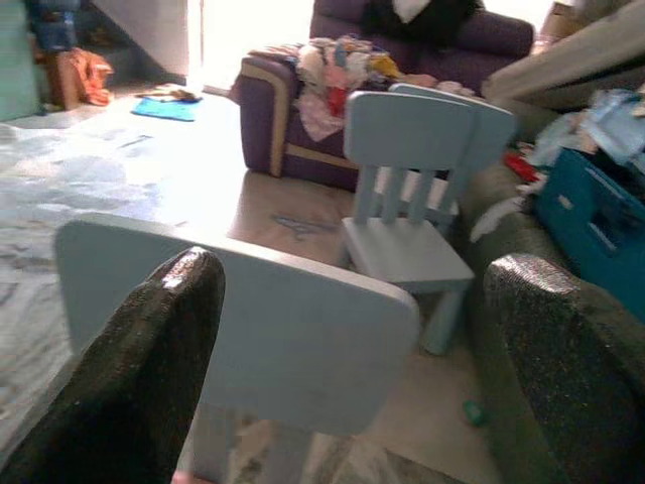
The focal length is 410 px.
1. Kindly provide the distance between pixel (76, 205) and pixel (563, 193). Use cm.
~152.3 centimetres
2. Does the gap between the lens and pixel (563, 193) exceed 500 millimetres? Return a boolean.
True
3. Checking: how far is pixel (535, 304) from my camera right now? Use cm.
~8.2 centimetres
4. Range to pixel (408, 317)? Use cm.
~37.4 centimetres
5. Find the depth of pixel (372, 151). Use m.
~1.043 metres
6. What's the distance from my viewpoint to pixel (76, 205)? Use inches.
~57.4 inches
